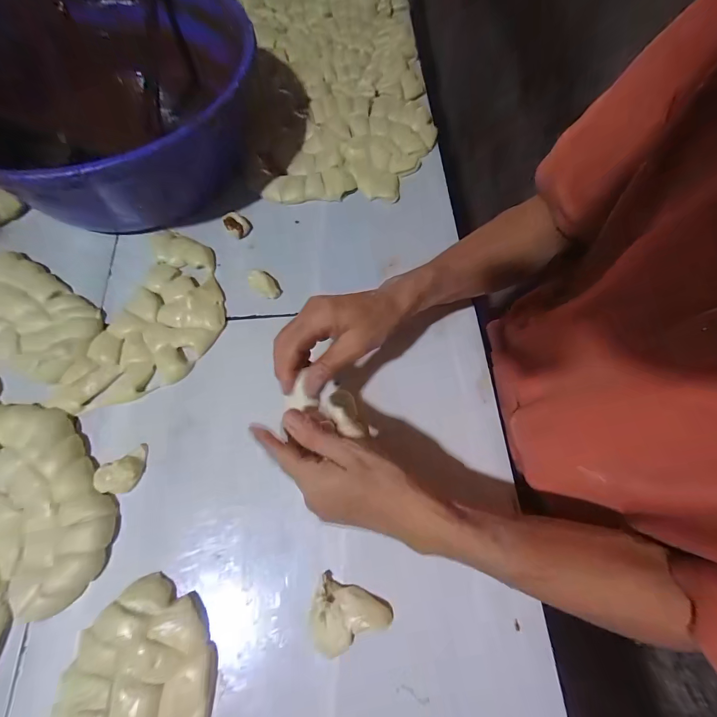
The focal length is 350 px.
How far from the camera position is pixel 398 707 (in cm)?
55.6

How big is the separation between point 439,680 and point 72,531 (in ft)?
2.00

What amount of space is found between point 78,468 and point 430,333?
0.43 metres

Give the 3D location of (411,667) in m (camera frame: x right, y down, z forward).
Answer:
(0.093, 0.539, 0.607)

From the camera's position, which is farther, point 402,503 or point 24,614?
point 24,614

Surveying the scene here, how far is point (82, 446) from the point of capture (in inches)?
15.42

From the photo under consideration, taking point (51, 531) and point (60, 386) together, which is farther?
point (60, 386)

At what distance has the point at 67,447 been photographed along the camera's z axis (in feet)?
1.26

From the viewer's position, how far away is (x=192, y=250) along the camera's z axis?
48.3cm

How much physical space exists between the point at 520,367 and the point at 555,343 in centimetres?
7.9

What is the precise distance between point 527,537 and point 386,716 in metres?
0.53

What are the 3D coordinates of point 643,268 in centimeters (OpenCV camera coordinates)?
(19.3, -6.1, 23.5)

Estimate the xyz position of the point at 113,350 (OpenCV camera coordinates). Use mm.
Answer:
(-303, -9, 429)

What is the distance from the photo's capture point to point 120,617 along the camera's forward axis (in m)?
0.32

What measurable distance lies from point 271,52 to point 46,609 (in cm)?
89.3

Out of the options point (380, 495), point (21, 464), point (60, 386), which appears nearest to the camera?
point (380, 495)

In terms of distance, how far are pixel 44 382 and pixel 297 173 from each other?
436mm

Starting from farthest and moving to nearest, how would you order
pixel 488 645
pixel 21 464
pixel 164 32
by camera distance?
1. pixel 488 645
2. pixel 164 32
3. pixel 21 464

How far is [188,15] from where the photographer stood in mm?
508

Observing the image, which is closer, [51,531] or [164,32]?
[51,531]

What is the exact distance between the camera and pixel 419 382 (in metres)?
0.42

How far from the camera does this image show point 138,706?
302mm

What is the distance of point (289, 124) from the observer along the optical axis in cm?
61.2
